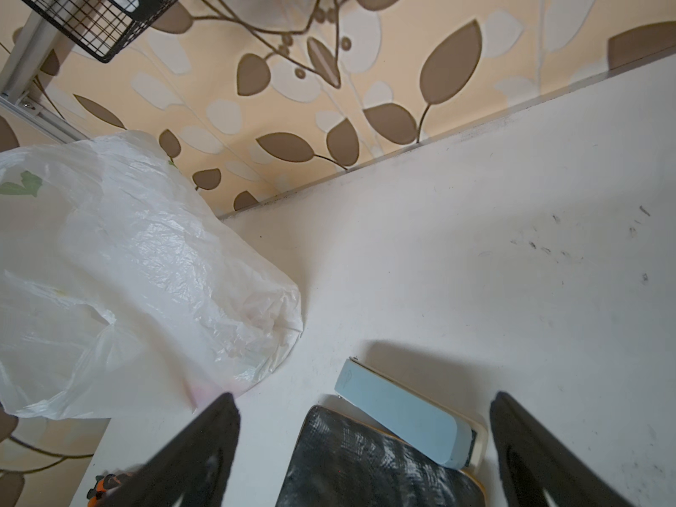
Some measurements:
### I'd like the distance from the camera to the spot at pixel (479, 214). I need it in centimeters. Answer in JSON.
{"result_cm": 34.8}

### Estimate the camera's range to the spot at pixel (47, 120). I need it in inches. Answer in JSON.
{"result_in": 25.5}

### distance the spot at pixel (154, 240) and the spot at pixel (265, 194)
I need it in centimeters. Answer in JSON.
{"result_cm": 40.7}

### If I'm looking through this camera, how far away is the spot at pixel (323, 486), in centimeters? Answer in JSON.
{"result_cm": 29.3}

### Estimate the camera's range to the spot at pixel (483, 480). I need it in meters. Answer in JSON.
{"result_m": 0.232}

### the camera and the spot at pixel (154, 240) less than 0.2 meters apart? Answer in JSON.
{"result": false}

